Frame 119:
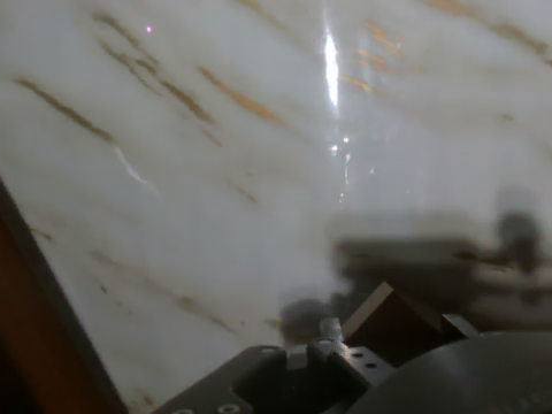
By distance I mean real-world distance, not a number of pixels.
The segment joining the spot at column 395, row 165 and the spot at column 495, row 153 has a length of 70 millimeters.
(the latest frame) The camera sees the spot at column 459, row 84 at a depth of 361 millimeters.
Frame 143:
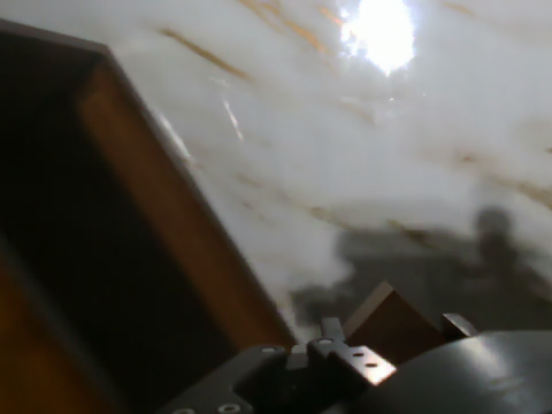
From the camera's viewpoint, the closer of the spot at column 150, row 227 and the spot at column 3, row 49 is the spot at column 3, row 49.
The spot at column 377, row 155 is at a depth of 457 millimeters.
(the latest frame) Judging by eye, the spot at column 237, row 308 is 483 millimeters from the camera.
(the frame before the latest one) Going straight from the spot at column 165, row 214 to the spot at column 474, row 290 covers 237 millimeters.
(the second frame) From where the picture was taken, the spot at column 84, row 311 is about 514 millimeters away.
